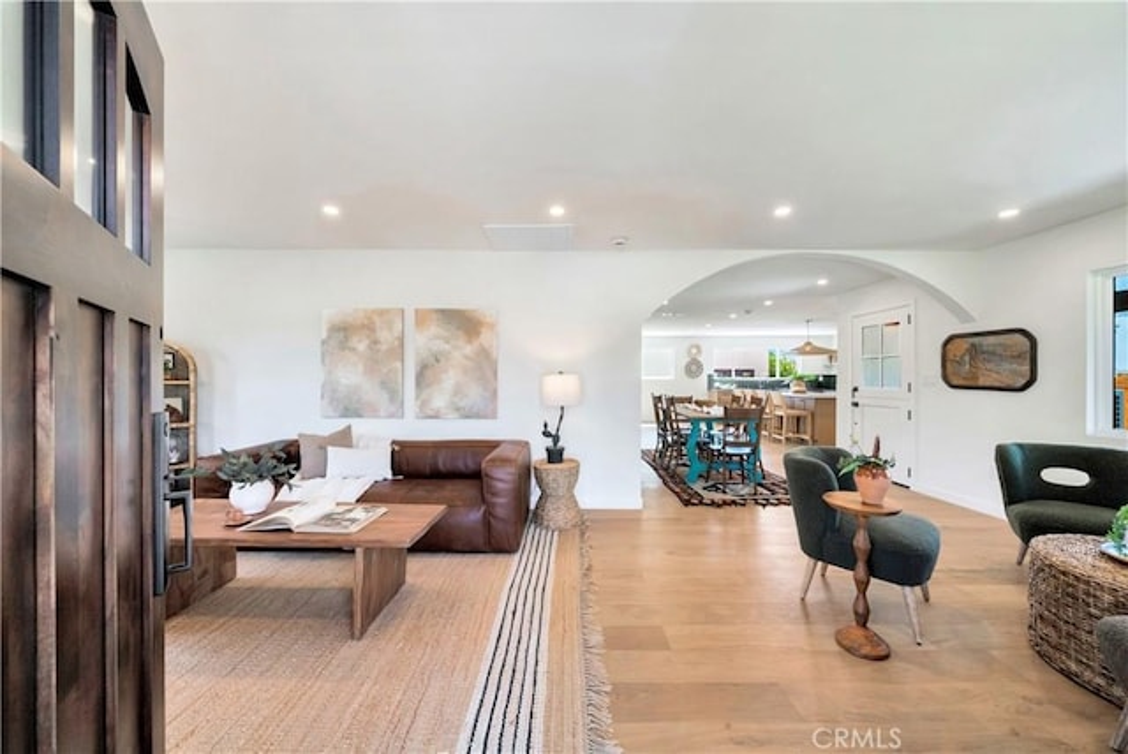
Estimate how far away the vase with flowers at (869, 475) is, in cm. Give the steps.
Opposite edges: (848, 451), (879, 506)
Physical span ≈ 28.8 cm
Apparent span = sqrt((879 - 848)^2 + (506 - 451)^2) = 63 px
Focal length ≈ 470 px
Depth = focal length * physical span / apparent span = 470 * 28.8 / 63 = 214.9 cm
